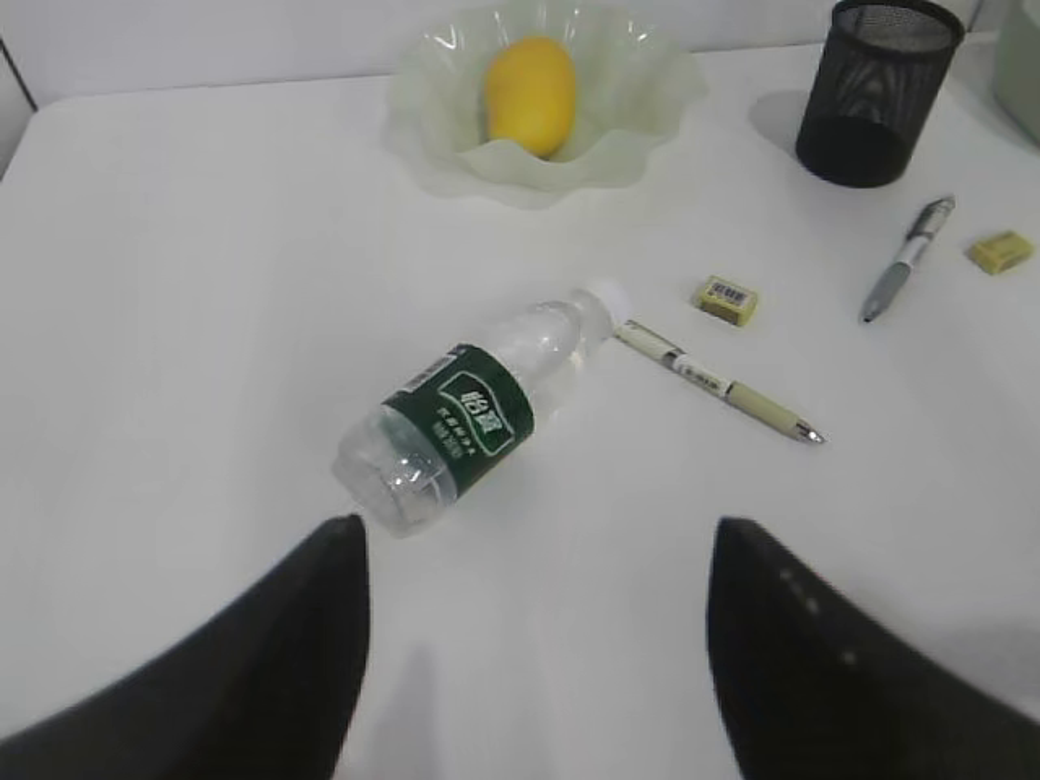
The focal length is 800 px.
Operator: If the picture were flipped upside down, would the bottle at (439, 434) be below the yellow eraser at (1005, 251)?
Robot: no
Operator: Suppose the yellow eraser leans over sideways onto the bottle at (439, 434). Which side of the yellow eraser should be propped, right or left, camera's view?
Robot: left
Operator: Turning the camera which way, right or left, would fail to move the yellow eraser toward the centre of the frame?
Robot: left
